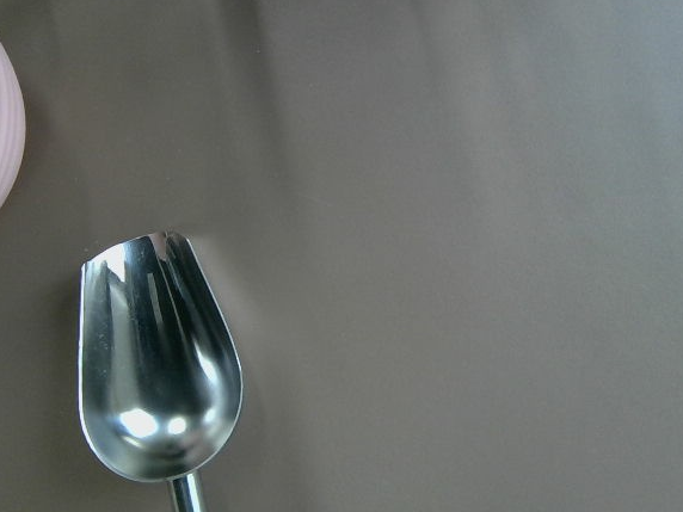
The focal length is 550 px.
> In this picture, how far from the camera is the point at x=220, y=430 in cm? Leave out the unit.
32.2
> How far does the camera sit from the point at x=560, y=475 in cm? Leave out the unit.
35.4
> What is the distance between the camera and the point at x=109, y=505 in cm? Leave out the unit.
36.0
> how far apart the point at x=646, y=473 and the point at x=531, y=209
Measure in cm. Leave out the unit.
18.2
> Depth to the point at x=377, y=420, please. Measure in cm. Leave out the unit.
35.7
> distance from camera to the point at x=330, y=325 in cm? Leave out the unit.
35.9
> For this image, determine the depth of the point at x=646, y=473. Measure in cm. Leave out the unit.
35.3
> If you measured straight from the point at x=330, y=325 to the point at x=377, y=420 with a ruler, what would you get in cm? Leave out the unit.
6.8
